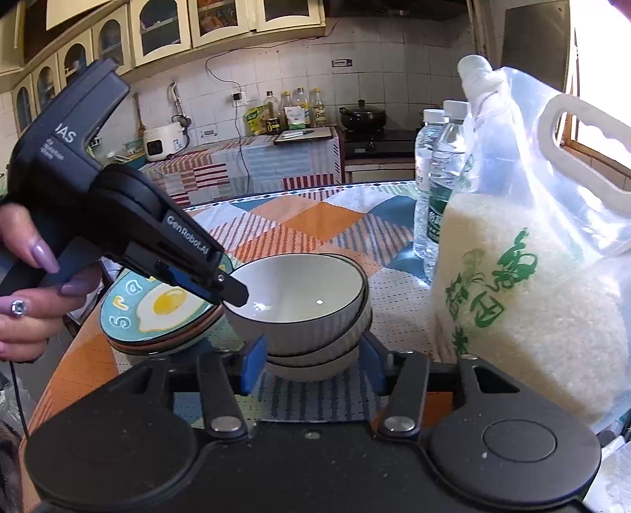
The depth of the surface at (x=529, y=294) exceeds that of the surface at (x=460, y=382) by 2.6 inches.
Between the surface at (x=428, y=450) and the surface at (x=340, y=238), the nearer to the camera turns out to be the surface at (x=428, y=450).
From the viewpoint of this photo, the surface at (x=247, y=51) is 52.9 inches away.
